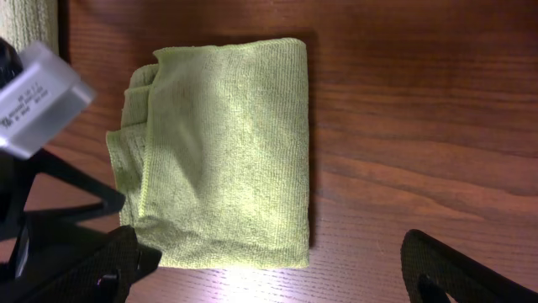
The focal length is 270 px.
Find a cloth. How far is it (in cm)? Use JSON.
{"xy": [208, 146], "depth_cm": 20.6}
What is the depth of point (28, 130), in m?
0.108
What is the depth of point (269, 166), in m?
0.191
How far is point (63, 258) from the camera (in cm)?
6.8
